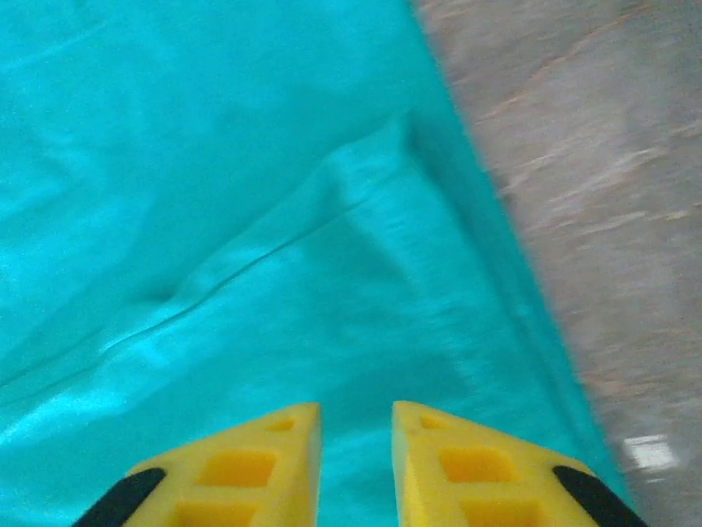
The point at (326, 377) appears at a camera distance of 12.7 centimetres.
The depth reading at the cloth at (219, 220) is 13.0 centimetres.
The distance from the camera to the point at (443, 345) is 11.8 centimetres.
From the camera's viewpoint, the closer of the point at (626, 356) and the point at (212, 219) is the point at (626, 356).
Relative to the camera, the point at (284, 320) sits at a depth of 12.9 centimetres.
